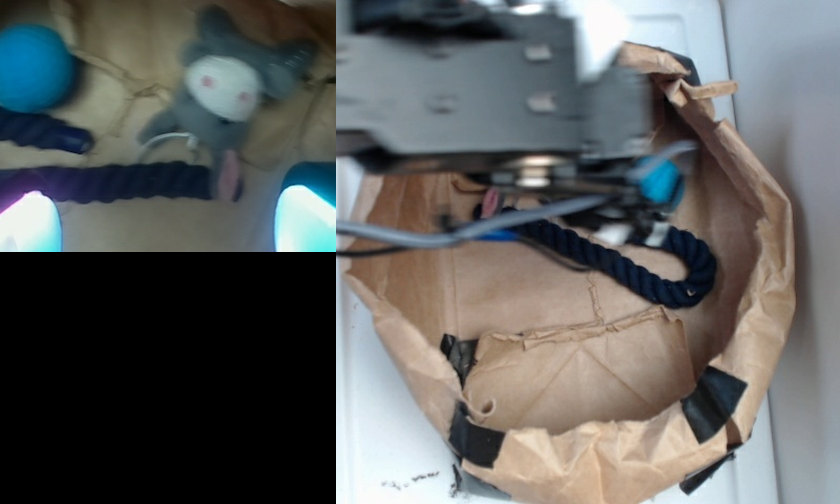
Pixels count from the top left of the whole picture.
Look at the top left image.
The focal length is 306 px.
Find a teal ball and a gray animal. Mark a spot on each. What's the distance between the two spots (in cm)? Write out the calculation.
Teal ball: at (25, 67), depth ≈ 13.3 cm
Gray animal: at (231, 88), depth ≈ 11.8 cm
Offset across the image ≈ 8.7 cm
Depth offset = 13.3 - 11.8 = 1.5 cm
Distance = √(offset across the image² + depth offset²) = √(8.7² + 1.5²) = 8.8 cm
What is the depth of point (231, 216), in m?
0.151
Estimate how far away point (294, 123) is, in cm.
15.6
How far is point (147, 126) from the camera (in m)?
0.149
